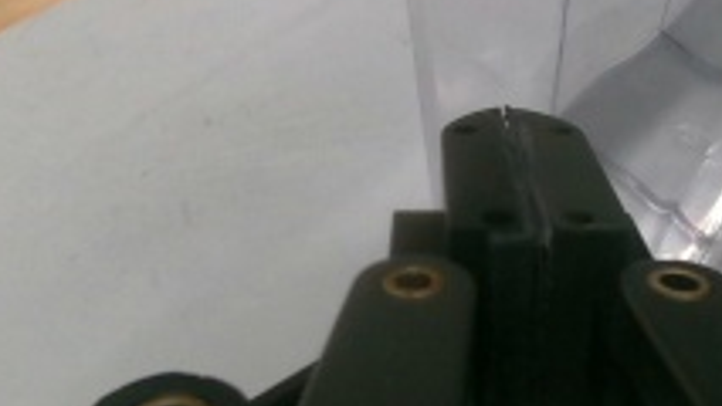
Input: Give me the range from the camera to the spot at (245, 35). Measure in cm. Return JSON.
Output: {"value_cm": 20.9}
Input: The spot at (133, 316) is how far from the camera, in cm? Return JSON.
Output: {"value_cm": 16.5}
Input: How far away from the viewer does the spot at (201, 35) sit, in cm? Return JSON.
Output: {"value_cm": 21.2}
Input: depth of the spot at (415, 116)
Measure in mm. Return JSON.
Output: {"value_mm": 185}
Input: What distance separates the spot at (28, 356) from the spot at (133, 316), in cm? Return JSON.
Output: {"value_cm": 2.3}
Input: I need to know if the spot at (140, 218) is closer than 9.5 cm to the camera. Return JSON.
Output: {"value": false}
